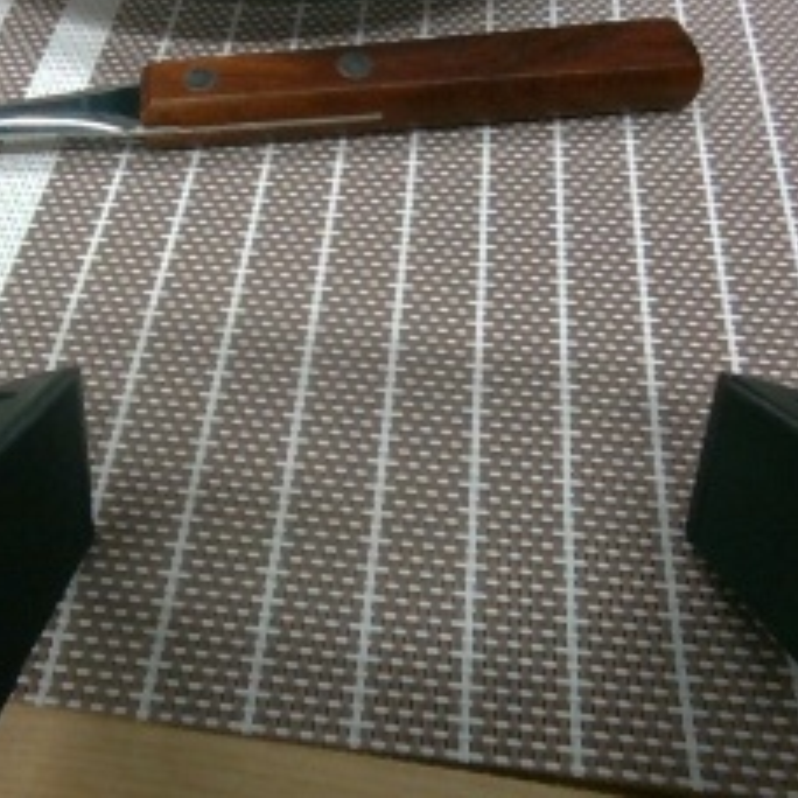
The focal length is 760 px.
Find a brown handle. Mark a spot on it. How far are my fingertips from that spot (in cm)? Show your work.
Where the fingertips would meet: at (373, 421), depth ≈ 11.2 cm
Brown handle: at (579, 71), depth ≈ 13.0 cm
Forward = object depth - fingertip depth = 13.0 - 11.2 = 1.8 cm
Right of the fingertips ≈ 3.7 cm
Down from the fingertips ≈ -5.9 cm
Total distance = sqrt(forward^2 + right^2 + down^2) = sqrt(1.8^2 + 3.7^2 + (-5.9)^2) = 7.2 cm
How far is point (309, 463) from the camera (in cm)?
10.7
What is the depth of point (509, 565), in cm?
10.0
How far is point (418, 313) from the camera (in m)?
0.12
